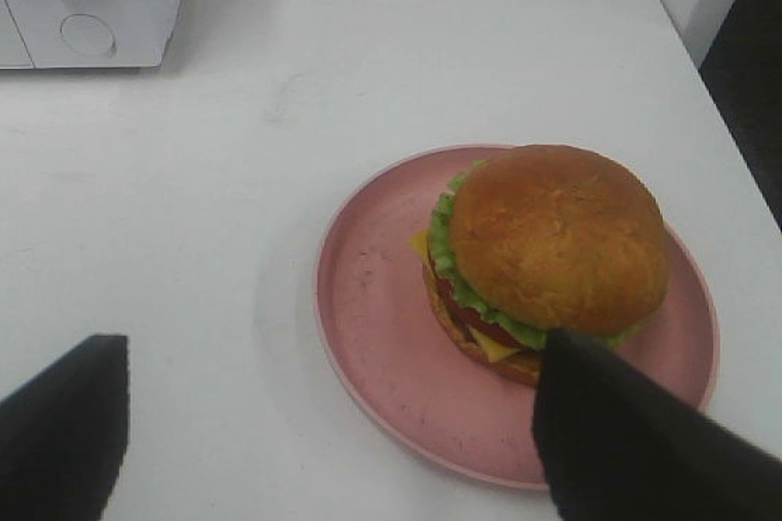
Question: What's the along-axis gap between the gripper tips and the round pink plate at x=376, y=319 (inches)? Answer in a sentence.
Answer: The along-axis distance from the fingertips to the round pink plate at x=376, y=319 works out to 9.5 inches.

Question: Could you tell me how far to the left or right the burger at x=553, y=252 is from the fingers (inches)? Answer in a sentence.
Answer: The left-right offset of the burger at x=553, y=252 with respect to the end effector is 4.0 inches to the right.

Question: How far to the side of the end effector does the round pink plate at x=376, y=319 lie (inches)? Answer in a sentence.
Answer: The left-right offset of the round pink plate at x=376, y=319 with respect to the end effector is 1.2 inches to the right.

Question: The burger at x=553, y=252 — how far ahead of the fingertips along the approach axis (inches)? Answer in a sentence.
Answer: Along where the gripper points, the separation between its tips and the burger at x=553, y=252 is 6.9 inches.

